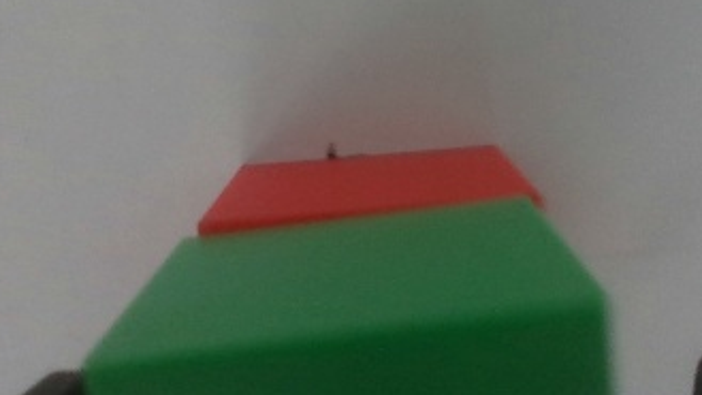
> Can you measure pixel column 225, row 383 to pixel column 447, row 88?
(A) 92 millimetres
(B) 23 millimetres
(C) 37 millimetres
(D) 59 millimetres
A
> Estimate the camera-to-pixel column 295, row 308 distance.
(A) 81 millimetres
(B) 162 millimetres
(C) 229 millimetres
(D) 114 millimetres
D
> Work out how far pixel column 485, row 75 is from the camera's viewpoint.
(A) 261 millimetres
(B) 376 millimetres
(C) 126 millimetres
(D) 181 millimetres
D
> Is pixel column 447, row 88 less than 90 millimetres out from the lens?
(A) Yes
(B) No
B
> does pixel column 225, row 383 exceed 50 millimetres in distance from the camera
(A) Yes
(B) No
A
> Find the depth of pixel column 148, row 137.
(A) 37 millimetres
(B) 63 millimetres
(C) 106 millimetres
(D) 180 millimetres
D
